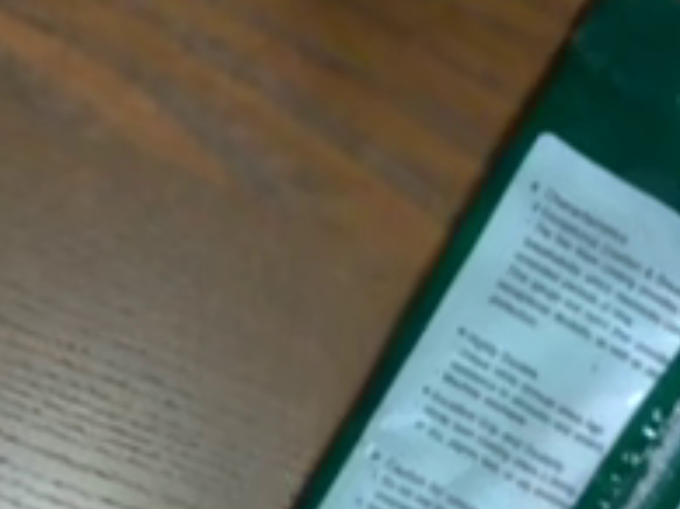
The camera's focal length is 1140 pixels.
At what distance from the camera does the spot at pixel (329, 472) appear (inches)? -> I'd say 10 inches.
Is the spot at pixel (639, 312) out past 7.1 inches from the camera? -> yes
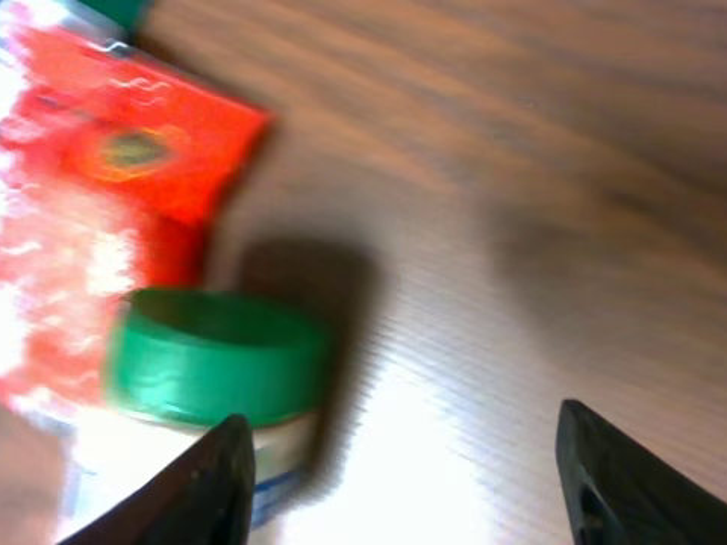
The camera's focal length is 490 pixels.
At what distance from the camera does the spot at pixel (71, 414) appear (inches)? -> I'd say 8 inches.
Is the spot at pixel (624, 445) out past 2 inches from the camera? -> yes
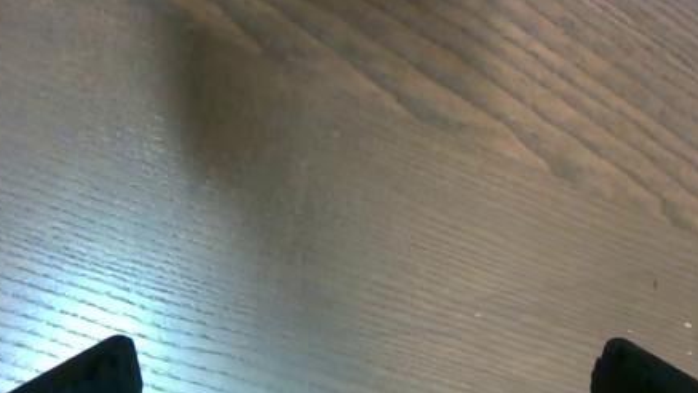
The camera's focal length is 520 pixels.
At what distance from the camera does the spot at pixel (278, 277) appear (inches)? -> I'd say 9 inches.
Is the spot at pixel (202, 197) out past 4 inches from the camera? -> yes
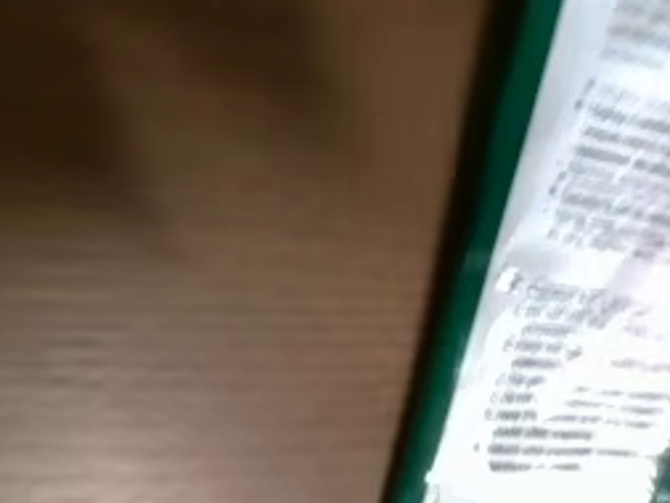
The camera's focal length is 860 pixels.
At what distance from the camera does the spot at pixel (626, 350) appear (inches)? -> I'd say 7 inches.
Is the spot at pixel (117, 274) out past 2.9 inches from the camera? -> yes
